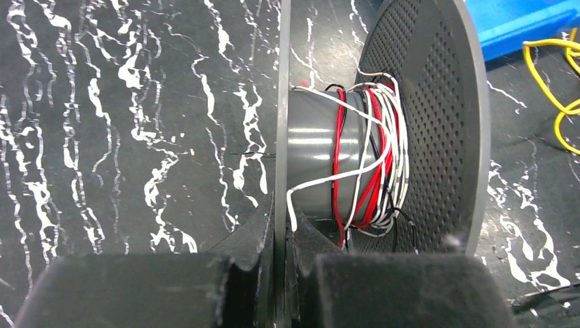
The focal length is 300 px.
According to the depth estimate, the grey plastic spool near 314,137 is 15.4 centimeters from the camera.
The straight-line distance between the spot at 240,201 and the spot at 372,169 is 19.3 centimeters.
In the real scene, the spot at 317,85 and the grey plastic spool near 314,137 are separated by 17.5 centimeters, point to point.
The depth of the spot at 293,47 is 32.2 centimeters.
